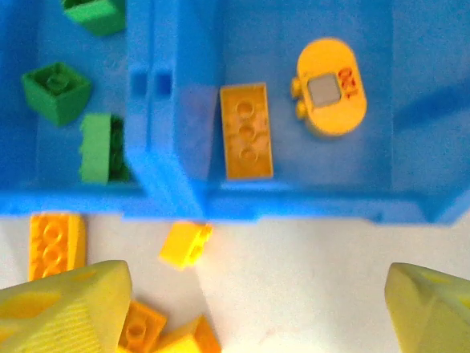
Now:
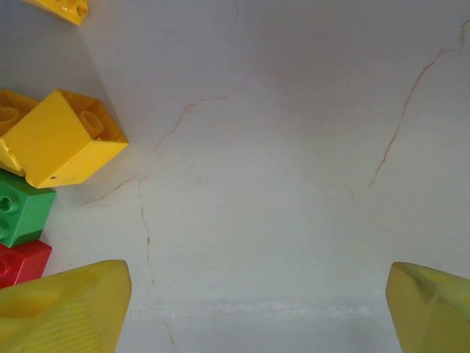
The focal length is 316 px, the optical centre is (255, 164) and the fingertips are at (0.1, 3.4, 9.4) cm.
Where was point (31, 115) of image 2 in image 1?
[170, 349]
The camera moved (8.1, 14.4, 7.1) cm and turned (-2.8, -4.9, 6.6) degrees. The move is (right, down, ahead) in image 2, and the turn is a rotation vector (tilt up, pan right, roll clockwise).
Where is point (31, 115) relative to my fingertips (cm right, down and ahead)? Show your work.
Match in image 1: (170, 349)
Lens distortion: small
Corrected for the turn = (170, 349) rotated by (2.8, 4.9, -6.6) degrees = (220, 333)
Parallax in y = 333 - 115 = 218 px
Pixels from centre = 333 - 164 = 169 px
Depth = (focal length · move down - pixels from centre · move ahead) / parallax = (316 · 14.4 - 169 · 7.1) / 218 = (4550.4 - 1199.9) / 218 = 3350.5 / 218 = 15.4 cm
Right of the camera = (x - centre x) · depth / focal length = (31 - 255) · 15.4 / 316 = -10.9 cm
Down from the camera = (y - centre y) · depth / focal length = (115 - 164) · 15.4 / 316 = -2.4 cm
From the fingertips = (right, down, depth) - fingertips = (-10.9, -2.4, 15.4) - (0.1, 3.4, 9.4) = (-11.0, -5.8, 6.0) cm
Between the fingers? no
